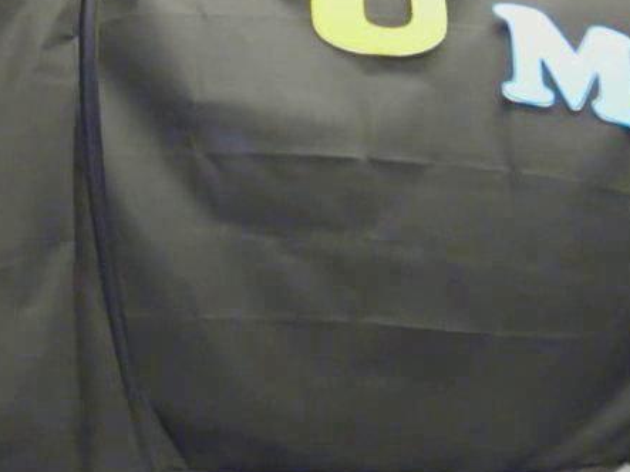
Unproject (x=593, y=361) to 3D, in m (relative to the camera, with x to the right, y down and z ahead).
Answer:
(0.669, 0.282, 0.894)

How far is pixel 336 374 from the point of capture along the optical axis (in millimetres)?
910

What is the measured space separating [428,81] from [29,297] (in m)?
0.86

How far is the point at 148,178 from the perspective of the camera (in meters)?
0.79

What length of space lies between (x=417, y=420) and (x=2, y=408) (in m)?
0.91

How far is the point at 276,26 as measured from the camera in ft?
2.42

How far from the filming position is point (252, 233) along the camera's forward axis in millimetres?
825

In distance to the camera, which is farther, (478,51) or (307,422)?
(307,422)

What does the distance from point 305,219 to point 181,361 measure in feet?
1.43

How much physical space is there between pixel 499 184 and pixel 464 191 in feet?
0.24

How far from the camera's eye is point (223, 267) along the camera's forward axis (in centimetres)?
84.3

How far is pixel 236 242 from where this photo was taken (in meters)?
0.83

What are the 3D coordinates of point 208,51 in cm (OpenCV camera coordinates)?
(-17.2, -38.6, 74.3)

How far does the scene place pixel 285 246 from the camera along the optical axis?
83.4cm

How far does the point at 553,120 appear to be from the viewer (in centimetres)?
75.4

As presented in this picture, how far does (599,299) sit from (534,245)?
0.23m

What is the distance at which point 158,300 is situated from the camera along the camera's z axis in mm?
858

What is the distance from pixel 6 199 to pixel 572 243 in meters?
1.08

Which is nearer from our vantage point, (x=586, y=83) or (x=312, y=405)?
(x=586, y=83)

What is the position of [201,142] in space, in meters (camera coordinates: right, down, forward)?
(-0.193, -0.195, 0.780)
